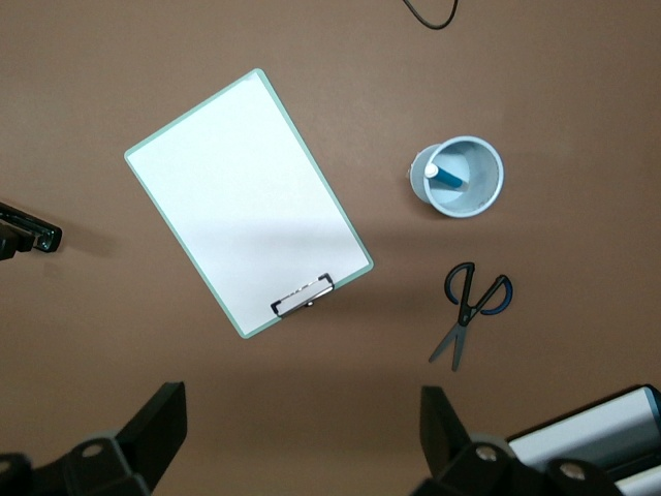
[request] What's the spatial distance between the blue marker at (446, 177) and point (70, 315) (mm)? A rough figure will do. Reply in plain English.
[reply] roughly 564 mm
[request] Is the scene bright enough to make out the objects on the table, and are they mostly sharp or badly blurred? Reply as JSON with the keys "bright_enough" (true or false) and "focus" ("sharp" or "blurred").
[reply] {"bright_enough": true, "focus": "sharp"}
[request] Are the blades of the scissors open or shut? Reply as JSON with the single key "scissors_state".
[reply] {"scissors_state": "open"}
[request] What depth would a depth sensor at the camera report for the blue marker at (446, 177) (mm)? A rough figure will do. Reply in plain English.
[reply] 465 mm from the camera.
[request] Depth to point (460, 115), please. Report lengths in mm. A rough figure will do. Reply in plain English.
[reply] Roughly 527 mm from the viewpoint.
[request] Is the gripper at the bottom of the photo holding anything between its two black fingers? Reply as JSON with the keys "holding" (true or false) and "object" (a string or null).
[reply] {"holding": false, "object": null}
